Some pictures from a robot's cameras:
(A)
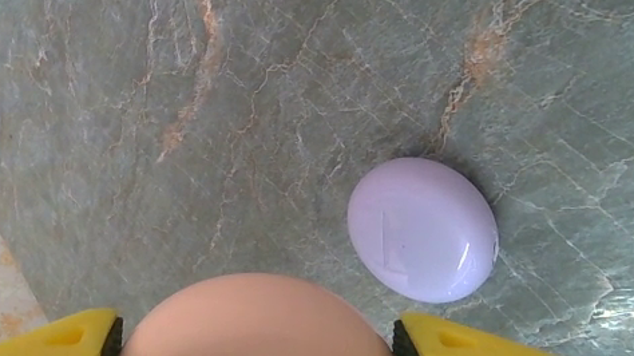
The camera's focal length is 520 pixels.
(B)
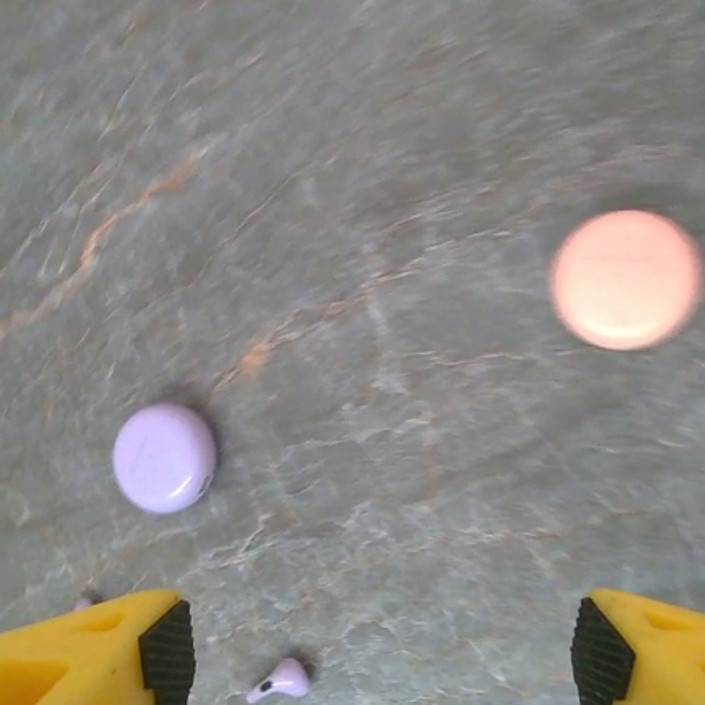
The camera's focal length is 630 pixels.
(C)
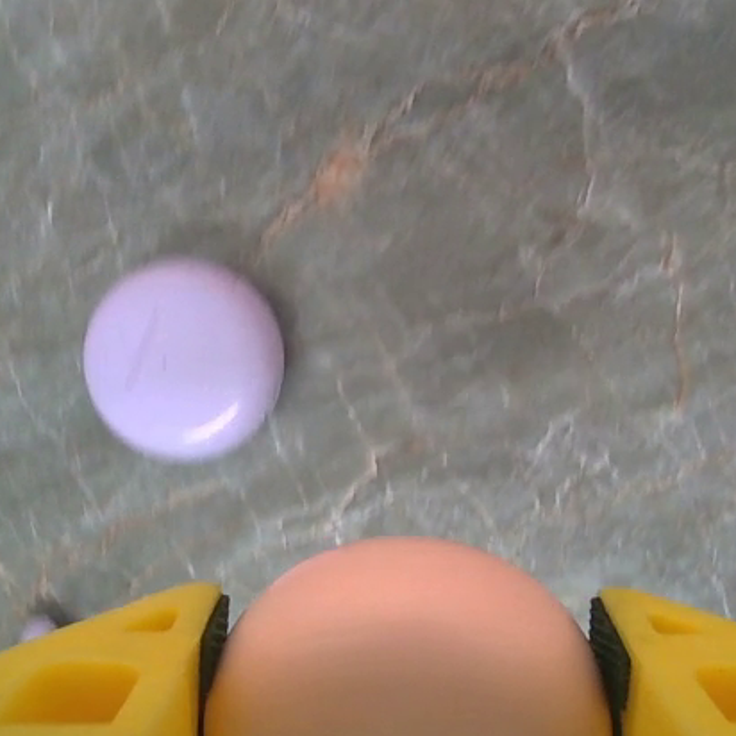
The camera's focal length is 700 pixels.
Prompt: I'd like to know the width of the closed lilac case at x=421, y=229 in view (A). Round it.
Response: Maybe 2 in.

